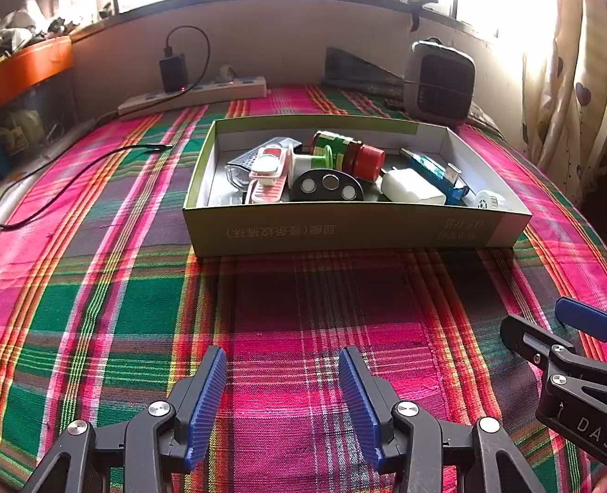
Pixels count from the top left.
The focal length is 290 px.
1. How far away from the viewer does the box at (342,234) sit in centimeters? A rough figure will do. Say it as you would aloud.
Sixteen centimetres.
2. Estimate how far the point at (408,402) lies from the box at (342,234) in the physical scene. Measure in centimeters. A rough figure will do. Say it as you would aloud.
Ten centimetres.
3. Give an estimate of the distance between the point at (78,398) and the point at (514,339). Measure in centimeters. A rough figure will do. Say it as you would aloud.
Twenty-three centimetres.
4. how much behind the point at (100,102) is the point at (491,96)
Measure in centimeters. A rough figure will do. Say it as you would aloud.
Eight centimetres.
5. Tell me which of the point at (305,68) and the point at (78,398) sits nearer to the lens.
The point at (78,398).
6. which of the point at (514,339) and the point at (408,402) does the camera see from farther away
The point at (514,339).
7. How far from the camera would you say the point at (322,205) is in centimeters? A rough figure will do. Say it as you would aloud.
Fourteen centimetres.
